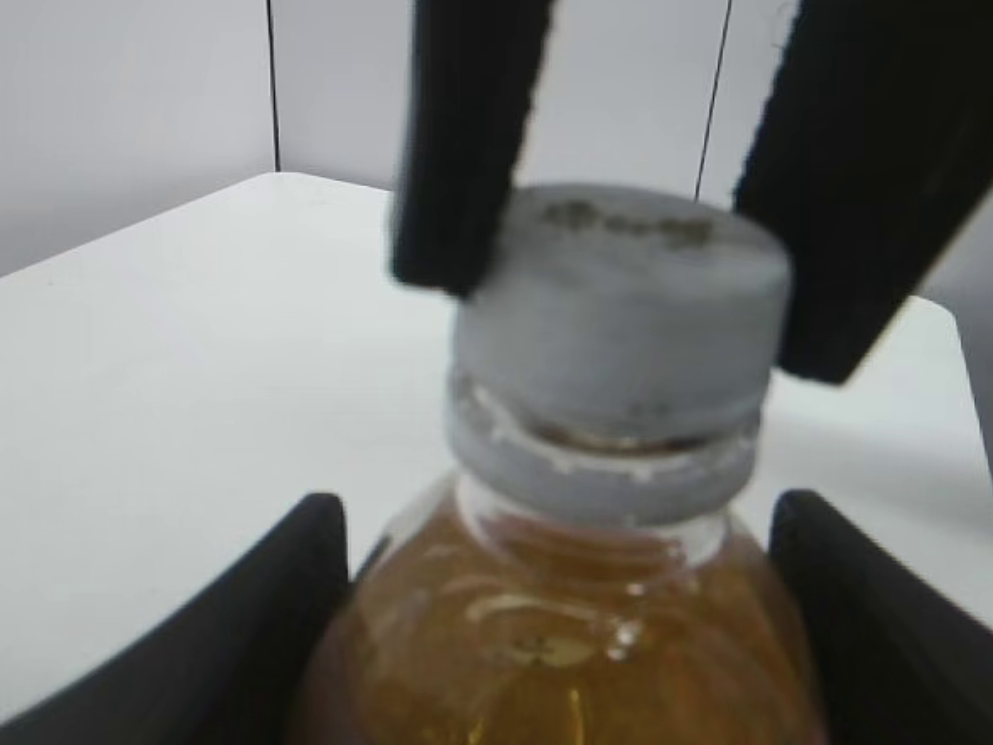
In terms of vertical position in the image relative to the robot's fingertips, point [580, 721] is further down.
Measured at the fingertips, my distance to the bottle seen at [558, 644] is 40 millimetres.
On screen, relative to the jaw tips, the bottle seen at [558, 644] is lower.
